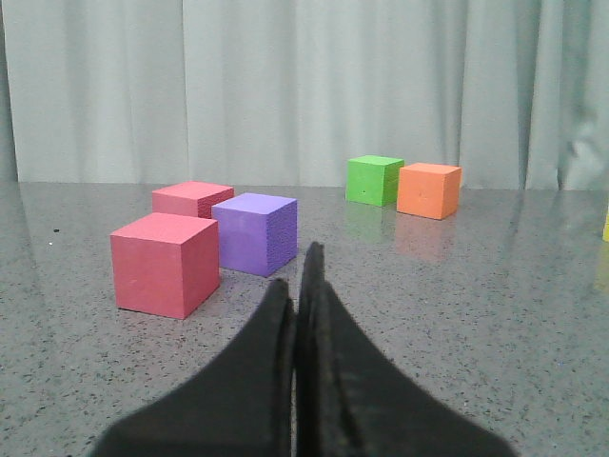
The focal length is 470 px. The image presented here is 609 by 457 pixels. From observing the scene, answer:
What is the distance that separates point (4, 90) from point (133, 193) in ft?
0.91

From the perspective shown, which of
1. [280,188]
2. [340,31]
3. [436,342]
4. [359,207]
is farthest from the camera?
[280,188]

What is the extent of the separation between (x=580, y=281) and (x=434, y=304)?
15.1 centimetres

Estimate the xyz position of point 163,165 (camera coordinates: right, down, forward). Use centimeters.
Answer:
(-23.5, -7.0, 77.5)

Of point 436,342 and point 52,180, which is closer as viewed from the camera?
point 436,342

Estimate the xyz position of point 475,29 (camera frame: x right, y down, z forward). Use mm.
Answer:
(248, -259, 687)

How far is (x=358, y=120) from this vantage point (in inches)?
29.24

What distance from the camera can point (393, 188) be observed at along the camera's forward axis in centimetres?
66.8

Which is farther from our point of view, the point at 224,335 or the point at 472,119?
the point at 472,119

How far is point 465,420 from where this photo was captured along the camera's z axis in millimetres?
64

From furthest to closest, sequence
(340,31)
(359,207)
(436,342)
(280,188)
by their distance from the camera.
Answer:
(280,188) → (340,31) → (359,207) → (436,342)

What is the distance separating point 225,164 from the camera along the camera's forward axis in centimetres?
76.9

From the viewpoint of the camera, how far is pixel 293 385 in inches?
4.41

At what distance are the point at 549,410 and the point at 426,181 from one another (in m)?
0.36

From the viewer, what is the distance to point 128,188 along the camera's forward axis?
745 mm

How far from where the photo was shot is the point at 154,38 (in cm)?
71.6

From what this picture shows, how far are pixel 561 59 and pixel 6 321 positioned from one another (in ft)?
2.51

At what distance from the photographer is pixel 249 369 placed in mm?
75

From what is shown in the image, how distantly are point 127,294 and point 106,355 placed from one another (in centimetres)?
6.3

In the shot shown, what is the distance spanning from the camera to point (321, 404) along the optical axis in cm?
7.6

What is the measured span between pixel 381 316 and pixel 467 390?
0.307 feet

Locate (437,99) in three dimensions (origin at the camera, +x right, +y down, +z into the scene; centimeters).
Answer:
(20.6, -16.8, 73.0)

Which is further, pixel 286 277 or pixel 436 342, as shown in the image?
pixel 286 277
